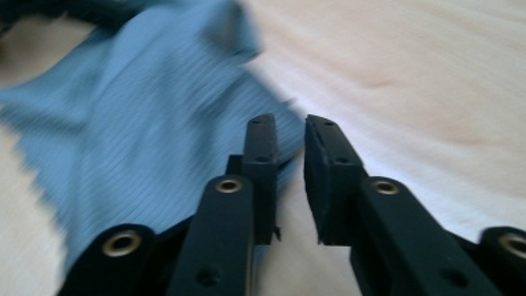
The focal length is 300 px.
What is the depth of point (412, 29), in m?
0.181
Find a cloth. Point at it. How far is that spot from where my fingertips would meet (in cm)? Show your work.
Where the fingertips would meet: at (288, 153), depth ≈ 11.2 cm
Cloth: at (145, 103), depth ≈ 14.3 cm
Ahead = object depth - fingertip depth = 14.3 - 11.2 = 3.1 cm
Right of the fingertips ≈ -6.6 cm
Down from the fingertips ≈ -2.2 cm
Straight-line distance = sqrt(ahead^2 + right^2 + down^2) = sqrt(3.1^2 + (-6.6)^2 + (-2.2)^2) = 7.6 cm
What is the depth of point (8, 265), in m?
0.134
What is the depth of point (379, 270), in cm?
6.1
